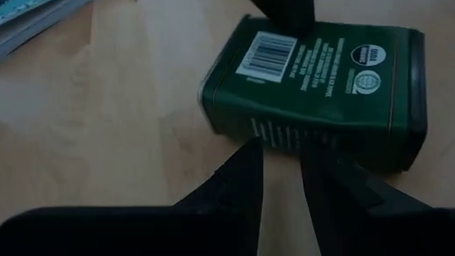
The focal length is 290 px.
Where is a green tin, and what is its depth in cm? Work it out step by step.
Position in the image: (326, 87)
Edges: (202, 85), (425, 102)
Apparent size = sqrt((425 - 202)**2 + (102 - 85)**2) = 224 px
Actual size ~ 8.3 cm
Depth = focal length * actual size / apparent size = 290 * 8.3 / 224 = 10.7 cm
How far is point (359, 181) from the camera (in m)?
0.069
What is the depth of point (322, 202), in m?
0.081
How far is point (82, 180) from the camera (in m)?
0.140
